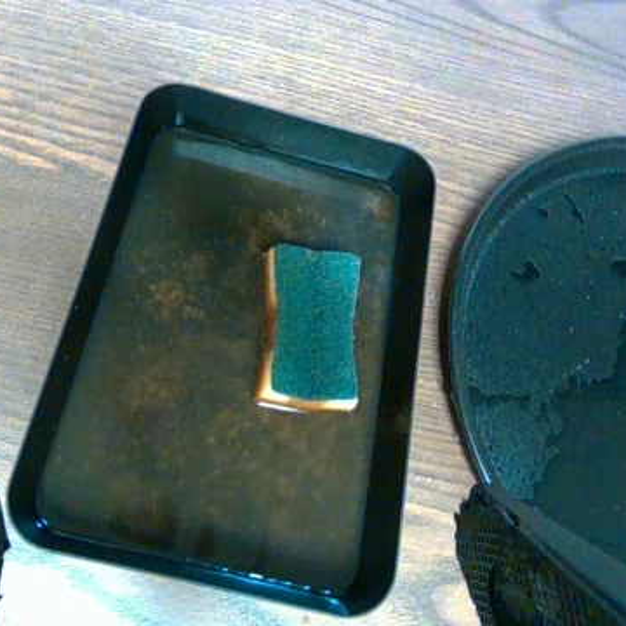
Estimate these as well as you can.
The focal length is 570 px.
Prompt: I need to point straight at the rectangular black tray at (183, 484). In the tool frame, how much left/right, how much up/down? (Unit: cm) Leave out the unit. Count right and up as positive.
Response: [-2.6, -14.3]

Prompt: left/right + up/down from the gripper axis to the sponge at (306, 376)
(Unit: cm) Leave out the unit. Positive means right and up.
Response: [4.0, -9.2]

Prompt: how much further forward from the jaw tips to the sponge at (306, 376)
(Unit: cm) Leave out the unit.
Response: 18.9

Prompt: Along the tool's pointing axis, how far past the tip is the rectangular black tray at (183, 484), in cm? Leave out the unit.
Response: 16.1

